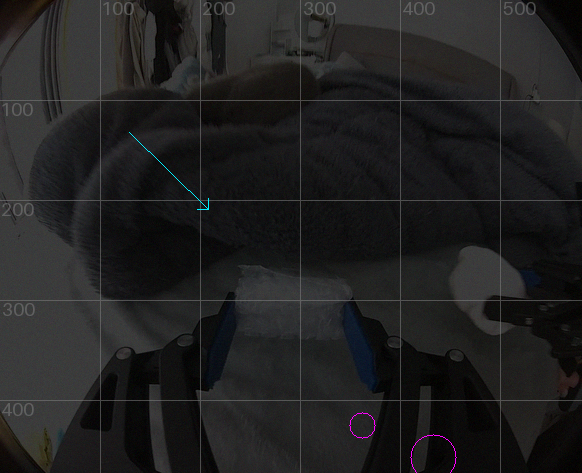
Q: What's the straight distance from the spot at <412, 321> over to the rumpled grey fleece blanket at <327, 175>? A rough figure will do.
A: 14 cm
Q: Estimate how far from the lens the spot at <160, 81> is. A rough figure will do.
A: 103 cm
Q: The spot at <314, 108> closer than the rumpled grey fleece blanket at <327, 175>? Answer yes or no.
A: no
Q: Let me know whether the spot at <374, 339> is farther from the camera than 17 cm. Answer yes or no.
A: no
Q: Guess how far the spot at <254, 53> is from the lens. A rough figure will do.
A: 166 cm
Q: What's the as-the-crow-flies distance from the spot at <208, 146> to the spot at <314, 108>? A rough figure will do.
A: 18 cm
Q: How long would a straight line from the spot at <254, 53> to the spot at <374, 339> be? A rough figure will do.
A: 254 cm
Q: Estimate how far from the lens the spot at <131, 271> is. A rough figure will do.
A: 13 cm
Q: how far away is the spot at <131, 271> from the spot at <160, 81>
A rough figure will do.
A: 161 cm
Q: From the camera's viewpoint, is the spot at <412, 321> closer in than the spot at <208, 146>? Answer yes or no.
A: no
